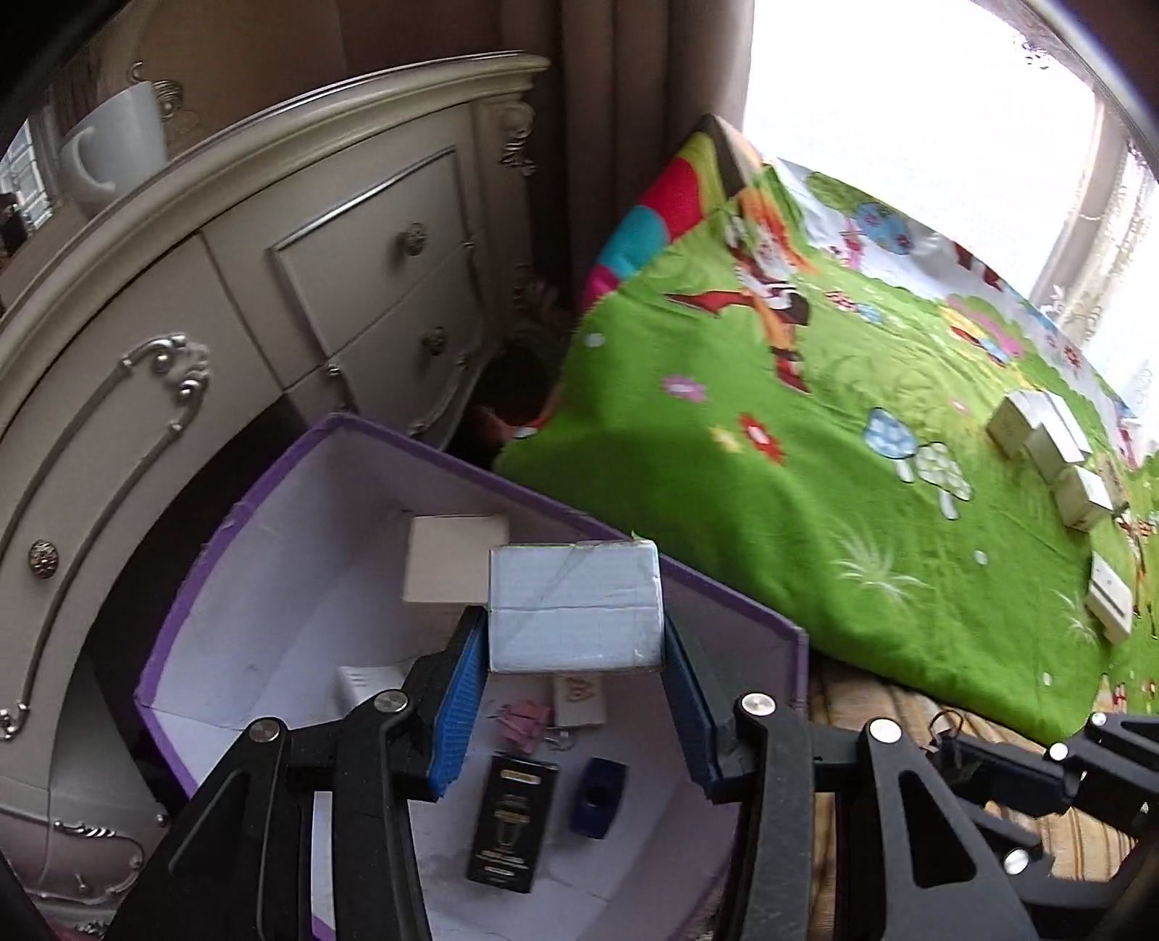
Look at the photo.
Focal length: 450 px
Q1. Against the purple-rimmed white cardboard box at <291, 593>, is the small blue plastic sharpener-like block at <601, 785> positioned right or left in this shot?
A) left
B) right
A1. B

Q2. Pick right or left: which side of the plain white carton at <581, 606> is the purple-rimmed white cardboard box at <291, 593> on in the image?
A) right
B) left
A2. B

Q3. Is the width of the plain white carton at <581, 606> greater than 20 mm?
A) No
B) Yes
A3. B

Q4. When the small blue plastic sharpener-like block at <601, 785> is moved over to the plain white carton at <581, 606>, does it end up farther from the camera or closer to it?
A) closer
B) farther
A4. A

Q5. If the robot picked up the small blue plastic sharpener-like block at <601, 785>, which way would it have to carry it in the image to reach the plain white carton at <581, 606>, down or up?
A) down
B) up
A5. B

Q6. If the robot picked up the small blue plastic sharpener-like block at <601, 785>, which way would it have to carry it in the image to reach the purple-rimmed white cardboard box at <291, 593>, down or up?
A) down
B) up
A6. B

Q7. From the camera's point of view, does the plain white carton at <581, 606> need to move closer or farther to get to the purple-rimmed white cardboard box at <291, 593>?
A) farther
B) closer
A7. A

